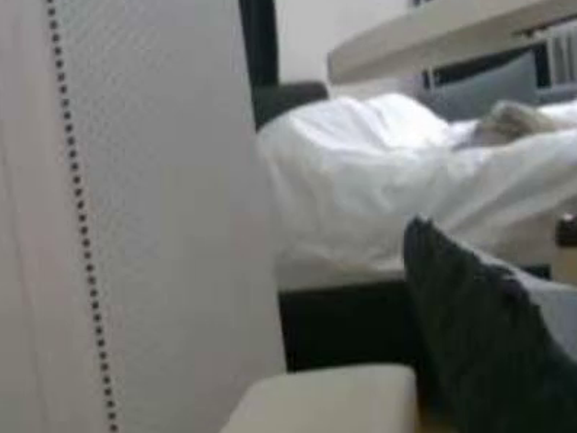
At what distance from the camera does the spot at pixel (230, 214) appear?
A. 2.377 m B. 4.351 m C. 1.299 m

C

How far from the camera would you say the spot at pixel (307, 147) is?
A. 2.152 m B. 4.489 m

A

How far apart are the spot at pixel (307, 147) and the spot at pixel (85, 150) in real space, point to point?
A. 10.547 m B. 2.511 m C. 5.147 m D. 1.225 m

D

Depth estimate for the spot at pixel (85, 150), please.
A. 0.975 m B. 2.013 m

A

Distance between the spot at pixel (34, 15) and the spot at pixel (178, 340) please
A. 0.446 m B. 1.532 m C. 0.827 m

A

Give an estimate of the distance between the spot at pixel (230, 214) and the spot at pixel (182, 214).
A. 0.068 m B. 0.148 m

B

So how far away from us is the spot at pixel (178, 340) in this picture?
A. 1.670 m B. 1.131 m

B

